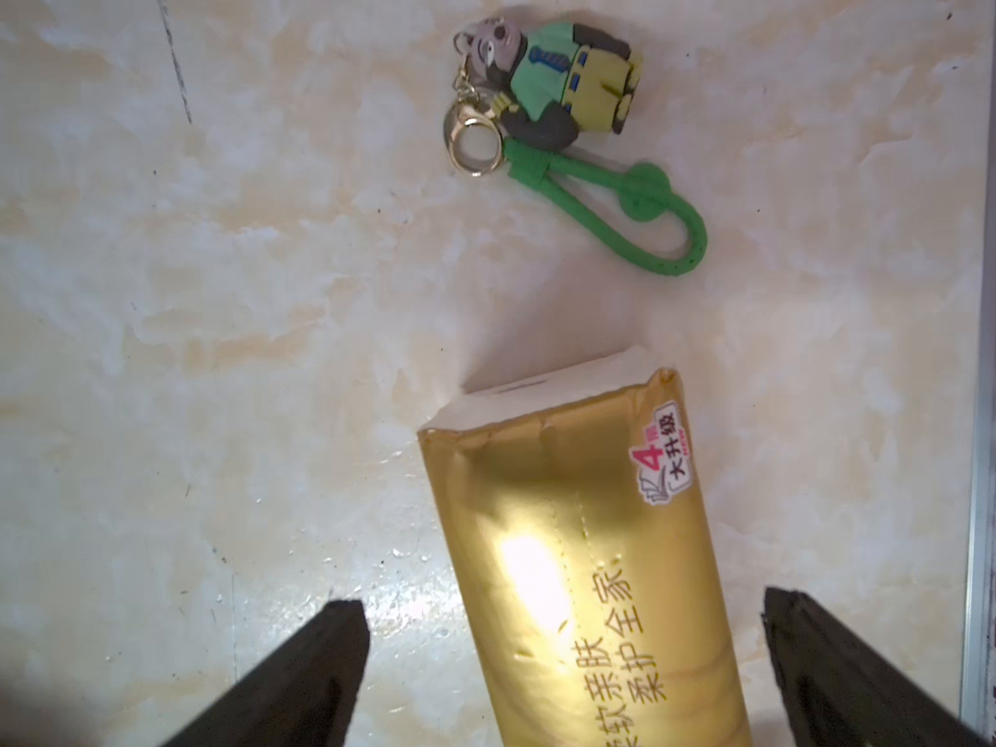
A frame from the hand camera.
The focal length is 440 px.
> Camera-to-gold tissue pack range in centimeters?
12.5 cm.
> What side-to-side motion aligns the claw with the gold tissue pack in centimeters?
Right by 0.3 cm.
